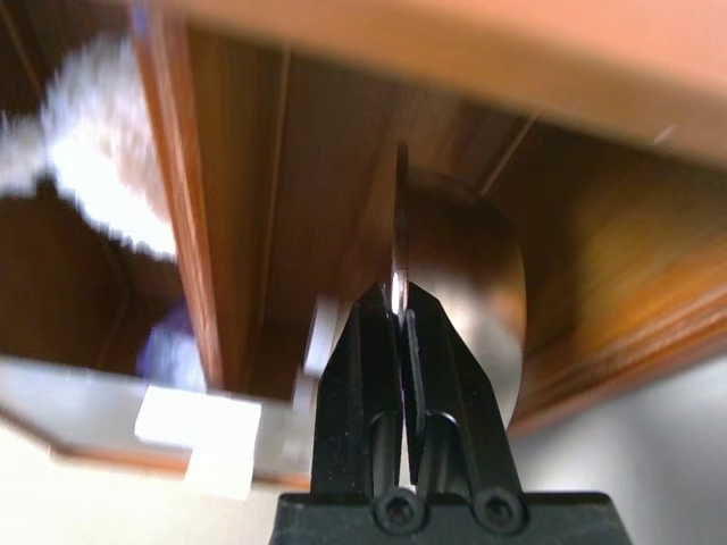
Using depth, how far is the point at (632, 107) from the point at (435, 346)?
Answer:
Approximately 0.061 m.
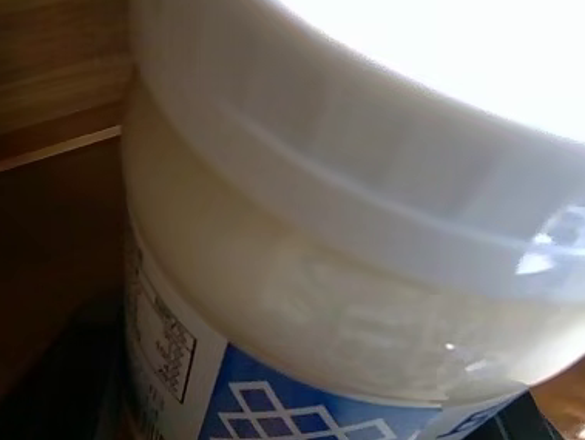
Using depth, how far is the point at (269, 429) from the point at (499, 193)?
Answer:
Approximately 0.037 m.
